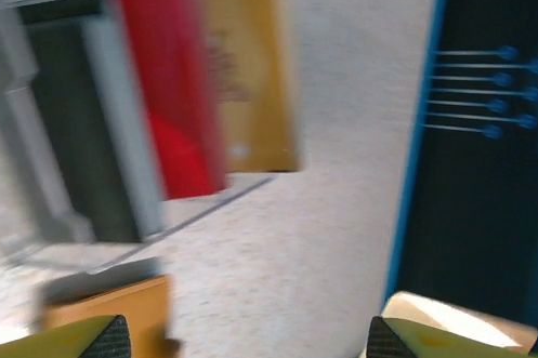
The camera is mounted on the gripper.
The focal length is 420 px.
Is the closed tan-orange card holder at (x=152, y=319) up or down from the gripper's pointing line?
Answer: Move down.
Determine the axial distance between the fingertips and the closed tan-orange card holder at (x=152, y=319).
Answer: 11.0 centimetres in the pointing direction.
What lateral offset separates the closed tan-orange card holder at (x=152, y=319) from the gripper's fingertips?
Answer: 5.5 centimetres to the left or so.
